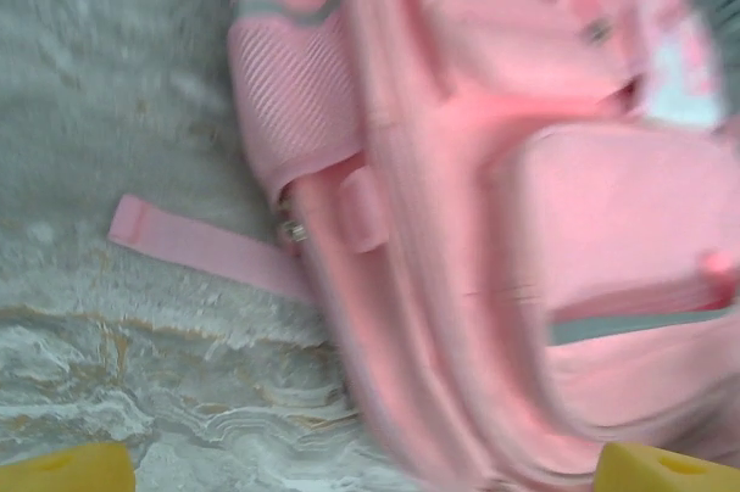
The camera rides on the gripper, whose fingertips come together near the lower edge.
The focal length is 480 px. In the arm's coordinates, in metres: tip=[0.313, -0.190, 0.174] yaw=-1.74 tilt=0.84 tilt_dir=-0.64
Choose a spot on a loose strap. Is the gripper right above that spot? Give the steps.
Loose strap: pixel (198, 241)
Where the gripper would land: (212, 442)
Offset right in the image ≈ -0.016 m
Offset up in the image ≈ 0.101 m
Image right, in the arm's axes = (cos(yaw), sin(yaw)) = (cos(-1.74), sin(-1.74)) = (-0.168, -0.986)
Image up, in the arm's axes = (-sin(yaw), cos(yaw)) = (0.986, -0.168)
Move = offset right · image right + offset up · image up = -0.016 · (-0.168, -0.986) + 0.101 · (0.986, -0.168) = (0.102, -0.001) m
New position = tip + move = (0.313, -0.190) + (0.102, -0.001) = (0.415, -0.191) m
Distance to move = √(0.102² + (-0.001)²) = 0.102 m
Lined up (within 0.02 m)? 0.102 ≥ 0.02, so no
